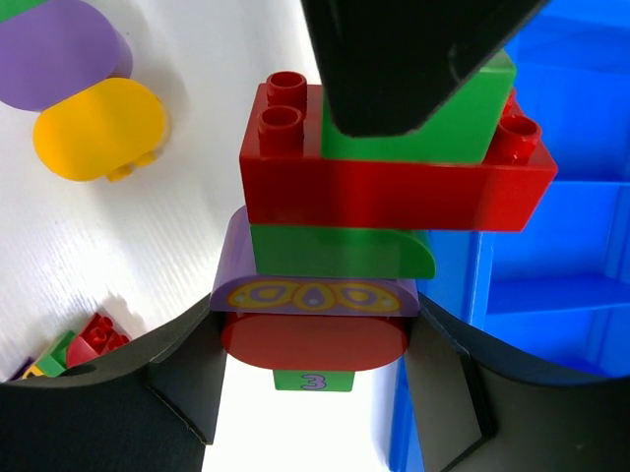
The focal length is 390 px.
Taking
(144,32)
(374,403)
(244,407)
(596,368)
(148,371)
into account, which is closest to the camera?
(148,371)

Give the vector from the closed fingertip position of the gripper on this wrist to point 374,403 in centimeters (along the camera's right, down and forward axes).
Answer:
(4.4, 10.8, 15.8)

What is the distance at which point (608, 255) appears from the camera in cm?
32.1

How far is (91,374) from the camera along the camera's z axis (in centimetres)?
6.9

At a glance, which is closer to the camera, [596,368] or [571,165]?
[571,165]

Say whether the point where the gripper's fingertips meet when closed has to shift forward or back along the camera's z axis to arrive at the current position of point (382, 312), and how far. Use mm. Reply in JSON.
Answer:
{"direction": "back", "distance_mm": 34}

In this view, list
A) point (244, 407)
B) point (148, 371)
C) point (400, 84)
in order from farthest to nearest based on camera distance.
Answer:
point (244, 407) → point (148, 371) → point (400, 84)

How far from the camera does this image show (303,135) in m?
0.082

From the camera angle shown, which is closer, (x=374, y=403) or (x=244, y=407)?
(x=244, y=407)

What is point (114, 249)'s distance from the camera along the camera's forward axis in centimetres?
23.3

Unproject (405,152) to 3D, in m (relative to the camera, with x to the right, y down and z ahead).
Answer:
(0.016, -0.017, 0.076)

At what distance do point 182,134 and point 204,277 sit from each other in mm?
90

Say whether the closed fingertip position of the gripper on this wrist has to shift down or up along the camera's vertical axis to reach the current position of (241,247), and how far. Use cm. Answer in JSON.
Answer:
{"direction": "up", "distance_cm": 2.0}

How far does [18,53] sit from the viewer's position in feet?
0.576

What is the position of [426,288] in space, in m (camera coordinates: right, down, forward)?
(0.071, 0.033, 0.263)

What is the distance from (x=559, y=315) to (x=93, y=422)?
364 mm

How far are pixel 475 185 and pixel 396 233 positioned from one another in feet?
0.070

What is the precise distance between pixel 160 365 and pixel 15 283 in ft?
0.674

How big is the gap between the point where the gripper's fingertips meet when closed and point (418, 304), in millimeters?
47

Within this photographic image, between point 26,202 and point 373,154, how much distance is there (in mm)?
225

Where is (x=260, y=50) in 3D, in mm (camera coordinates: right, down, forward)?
(-37, -113, 228)

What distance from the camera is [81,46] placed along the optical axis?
0.593ft

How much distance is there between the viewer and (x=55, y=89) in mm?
183

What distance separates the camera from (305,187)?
83 mm

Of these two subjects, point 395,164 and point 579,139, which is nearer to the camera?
point 395,164

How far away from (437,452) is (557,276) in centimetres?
27.4

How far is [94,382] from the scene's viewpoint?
63 millimetres
